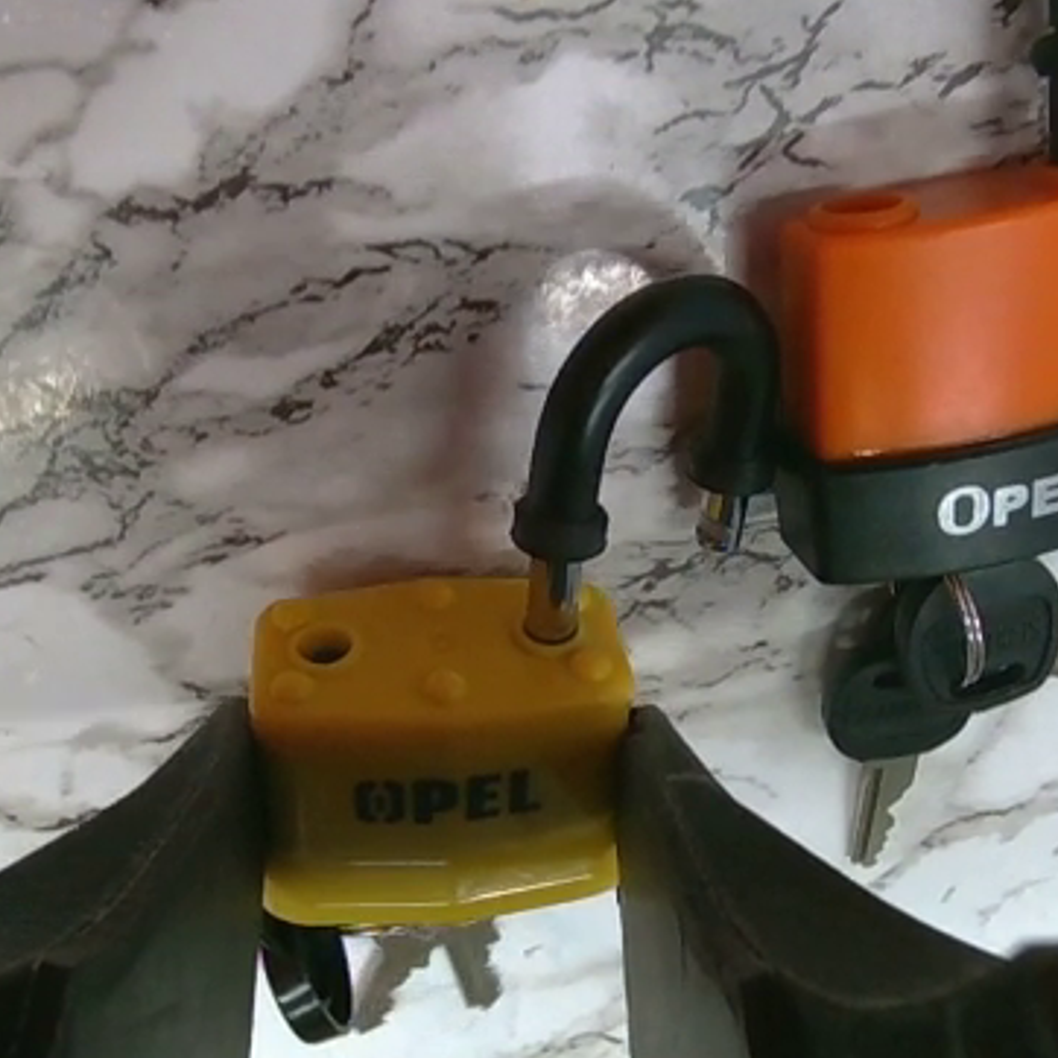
Cropping steadily from the right border, which object starts losing pixels first: the yellow padlock or the key at (977,632)?
The key
Drawing a vertical divider line midway between the key at (977,632) and the yellow padlock, which side of it is the yellow padlock on, right or left?
Left
